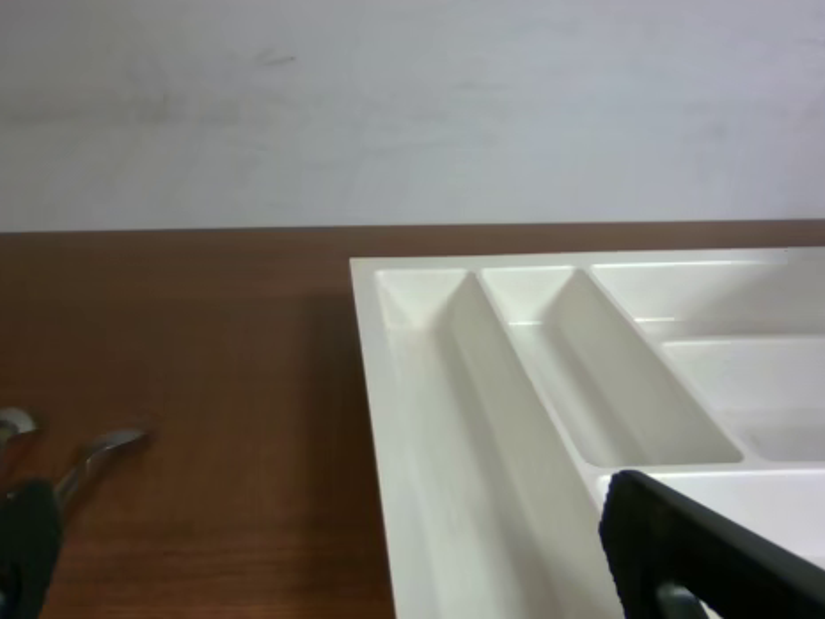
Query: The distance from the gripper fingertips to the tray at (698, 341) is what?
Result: I estimate 345 mm.
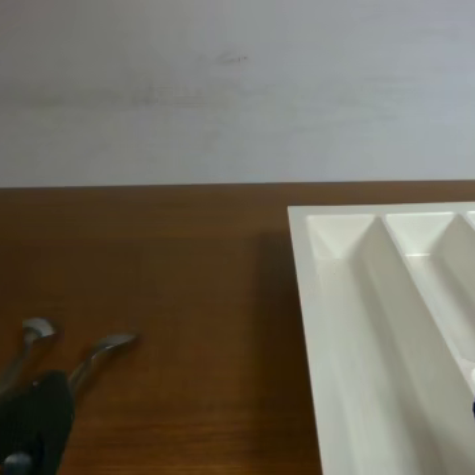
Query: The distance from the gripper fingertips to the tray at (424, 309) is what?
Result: I estimate 240 mm.
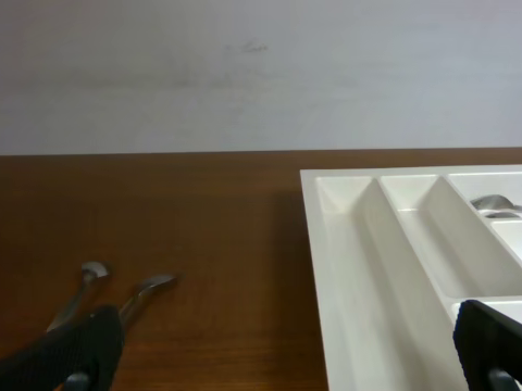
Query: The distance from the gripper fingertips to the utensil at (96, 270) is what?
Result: I estimate 326 mm.
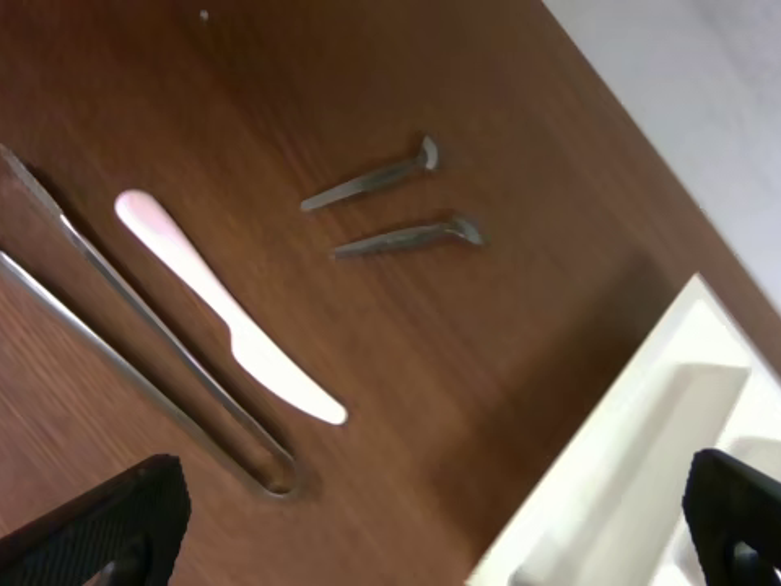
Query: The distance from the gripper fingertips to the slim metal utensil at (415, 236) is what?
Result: I estimate 297 mm.
